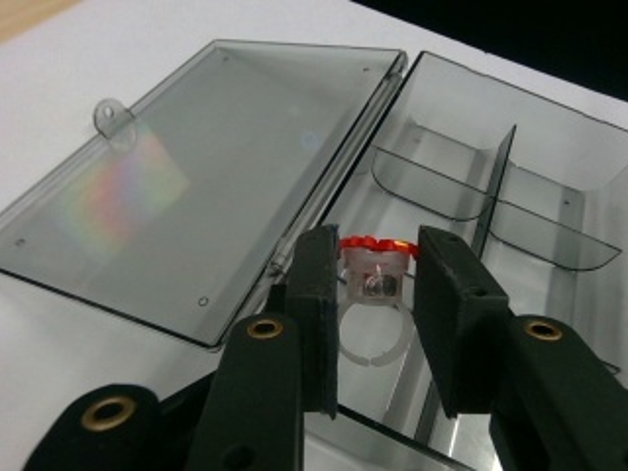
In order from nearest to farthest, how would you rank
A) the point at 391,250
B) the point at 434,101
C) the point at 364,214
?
the point at 391,250 < the point at 364,214 < the point at 434,101

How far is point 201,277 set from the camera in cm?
18.0

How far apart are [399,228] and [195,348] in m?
0.11

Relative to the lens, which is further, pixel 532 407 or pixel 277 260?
pixel 277 260

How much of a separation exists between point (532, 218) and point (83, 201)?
0.20 meters

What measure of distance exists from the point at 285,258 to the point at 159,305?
6.9cm

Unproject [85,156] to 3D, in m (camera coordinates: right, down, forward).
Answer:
(-0.109, -0.038, 0.210)

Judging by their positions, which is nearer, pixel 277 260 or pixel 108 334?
pixel 277 260

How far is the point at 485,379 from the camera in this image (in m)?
0.08

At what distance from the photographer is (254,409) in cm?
5.5

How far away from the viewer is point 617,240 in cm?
18.4

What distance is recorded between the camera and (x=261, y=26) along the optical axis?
0.957 ft

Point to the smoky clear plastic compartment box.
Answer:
(552, 185)

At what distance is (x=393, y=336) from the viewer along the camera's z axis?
0.572ft

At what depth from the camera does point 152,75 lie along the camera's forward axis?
25.1 cm

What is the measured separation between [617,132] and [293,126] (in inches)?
6.48

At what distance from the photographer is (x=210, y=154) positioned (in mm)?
219

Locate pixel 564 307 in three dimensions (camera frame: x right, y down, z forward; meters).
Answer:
(0.115, 0.033, 0.188)
